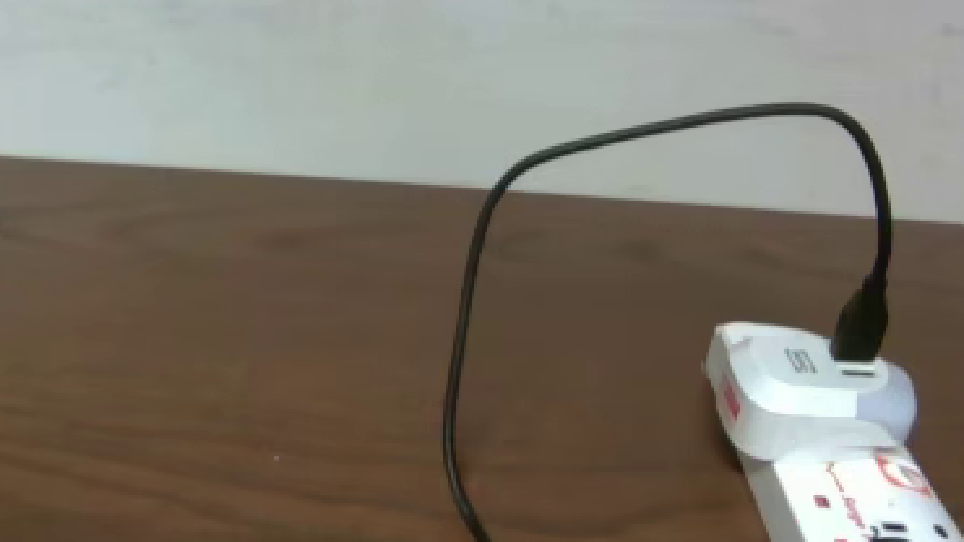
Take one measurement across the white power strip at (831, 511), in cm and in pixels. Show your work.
Physical size: about 6.1 cm
Endpoints: (769, 536), (924, 475)
Size in pixels = sqrt((924 - 769)^2 + (536 - 475)^2) = 167 px
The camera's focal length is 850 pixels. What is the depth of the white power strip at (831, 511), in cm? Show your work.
Distance = focal length * physical size / size in pixels = 850 * 6.1 / 167 = 31.0 cm
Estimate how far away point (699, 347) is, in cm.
43.8
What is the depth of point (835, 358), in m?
0.337
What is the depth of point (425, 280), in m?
0.493
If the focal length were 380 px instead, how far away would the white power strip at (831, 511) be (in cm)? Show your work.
Distance = focal length * physical size / size in pixels = 380 * 6.1 / 167 = 13.9 cm
